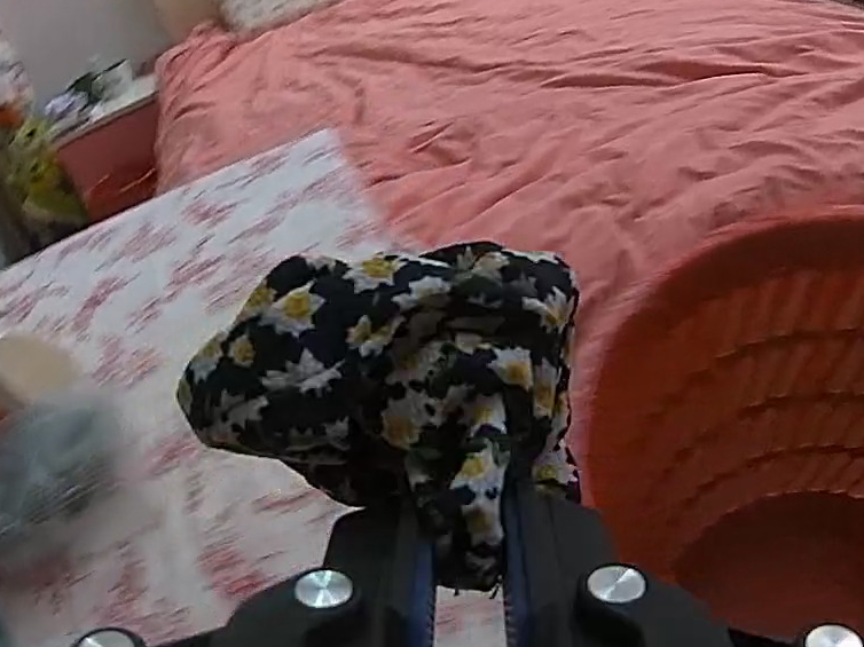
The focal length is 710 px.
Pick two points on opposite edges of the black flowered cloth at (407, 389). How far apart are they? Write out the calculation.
True size ≈ 4.8 cm
Endpoints: (340, 502), (494, 243)
Apparent size = sqrt((494 - 340)^2 + (502 - 243)^2) = 301 px
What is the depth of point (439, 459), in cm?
9.8
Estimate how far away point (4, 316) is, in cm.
45.5
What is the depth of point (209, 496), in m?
0.27
